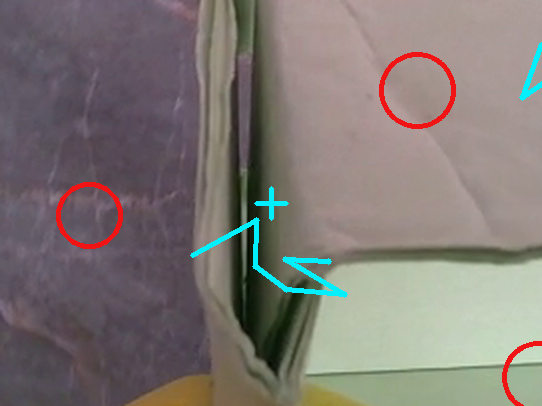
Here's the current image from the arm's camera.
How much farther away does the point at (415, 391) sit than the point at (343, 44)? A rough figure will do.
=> Depth-wise, the point at (415, 391) exceeds the point at (343, 44) by 0.07 meters.
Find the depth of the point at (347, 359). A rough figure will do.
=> The z-distance from the camera to the point at (347, 359) is 0.14 meters.
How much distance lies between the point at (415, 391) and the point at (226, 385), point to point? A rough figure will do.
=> Measured point to point, the point at (415, 391) and the point at (226, 385) are 0.08 meters apart.
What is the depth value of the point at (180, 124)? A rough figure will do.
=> The scene depth at the point at (180, 124) is 0.19 meters.
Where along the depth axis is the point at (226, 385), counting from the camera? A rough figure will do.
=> The distance from the camera to the point at (226, 385) comes out to 0.07 meters.
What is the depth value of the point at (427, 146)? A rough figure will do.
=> The estimated depth of the point at (427, 146) from the camera is 0.07 meters.
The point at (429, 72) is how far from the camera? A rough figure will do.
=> Along the camera's viewing axis, the point at (429, 72) is 0.07 meters out.
